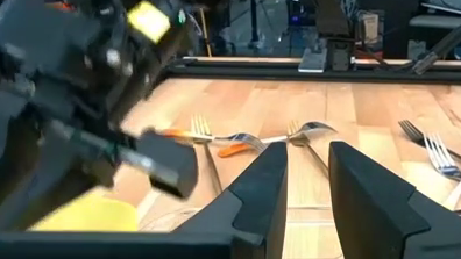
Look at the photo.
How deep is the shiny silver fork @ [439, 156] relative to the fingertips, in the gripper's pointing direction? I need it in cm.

31.1 cm.

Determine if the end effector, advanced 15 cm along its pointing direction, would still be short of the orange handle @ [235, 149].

Yes.

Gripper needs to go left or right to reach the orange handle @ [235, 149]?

Left.

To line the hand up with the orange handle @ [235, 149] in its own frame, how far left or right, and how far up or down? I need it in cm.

5.8 cm left, 18.5 cm down.

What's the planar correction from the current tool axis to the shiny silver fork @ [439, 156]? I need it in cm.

19.6 cm right, 17.8 cm down.

